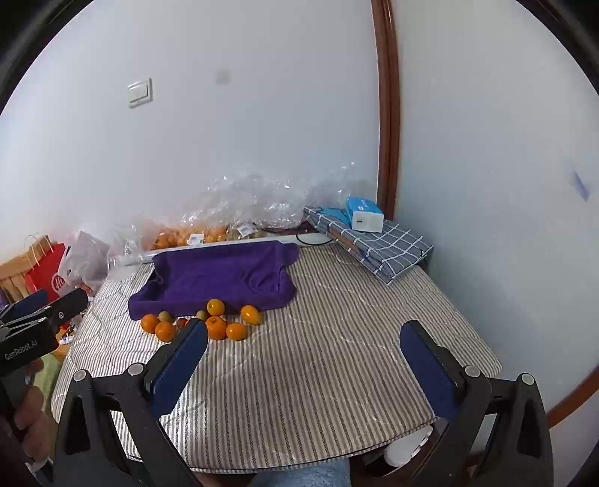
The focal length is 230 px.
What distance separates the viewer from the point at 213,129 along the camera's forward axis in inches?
23.09

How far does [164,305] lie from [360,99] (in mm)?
809

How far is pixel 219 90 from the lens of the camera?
52.6 centimetres

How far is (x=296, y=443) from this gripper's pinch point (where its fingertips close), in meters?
0.23

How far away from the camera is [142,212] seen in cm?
65.0

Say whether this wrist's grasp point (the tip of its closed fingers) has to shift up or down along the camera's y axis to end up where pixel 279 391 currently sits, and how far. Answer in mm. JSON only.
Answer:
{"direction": "down", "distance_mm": 164}

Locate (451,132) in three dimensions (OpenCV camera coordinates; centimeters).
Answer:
(36.8, -30.6, 42.8)

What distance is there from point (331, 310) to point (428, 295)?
0.22 metres

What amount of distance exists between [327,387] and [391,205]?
0.68 meters

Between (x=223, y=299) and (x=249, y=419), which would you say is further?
(x=223, y=299)

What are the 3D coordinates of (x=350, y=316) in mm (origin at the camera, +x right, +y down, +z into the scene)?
(89, 118, 422)

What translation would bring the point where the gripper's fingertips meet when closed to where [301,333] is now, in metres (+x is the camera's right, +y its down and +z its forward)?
(-0.005, 0.102, 0.261)

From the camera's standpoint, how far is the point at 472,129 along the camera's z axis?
14.11 inches

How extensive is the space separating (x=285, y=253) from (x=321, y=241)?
0.11m

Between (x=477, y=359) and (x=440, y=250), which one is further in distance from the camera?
(x=440, y=250)

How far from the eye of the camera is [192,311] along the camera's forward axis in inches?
16.31

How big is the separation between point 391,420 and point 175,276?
55.6 centimetres

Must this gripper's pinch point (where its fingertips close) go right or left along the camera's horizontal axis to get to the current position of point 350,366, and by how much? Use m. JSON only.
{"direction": "right", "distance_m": 0.073}

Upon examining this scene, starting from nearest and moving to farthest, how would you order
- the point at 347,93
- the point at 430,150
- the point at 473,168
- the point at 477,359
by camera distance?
1. the point at 477,359
2. the point at 473,168
3. the point at 430,150
4. the point at 347,93

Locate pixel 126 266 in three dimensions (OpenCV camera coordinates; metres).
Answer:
(-0.556, 0.037, 0.566)

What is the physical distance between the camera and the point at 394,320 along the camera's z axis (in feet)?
1.32

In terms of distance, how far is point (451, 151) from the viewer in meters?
0.45

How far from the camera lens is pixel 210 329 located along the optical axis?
1.181 ft

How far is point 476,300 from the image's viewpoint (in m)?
0.44

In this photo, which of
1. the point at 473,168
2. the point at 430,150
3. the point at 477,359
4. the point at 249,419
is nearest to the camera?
the point at 249,419

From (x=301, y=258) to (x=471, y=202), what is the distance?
452mm

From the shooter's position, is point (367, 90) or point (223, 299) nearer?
point (223, 299)
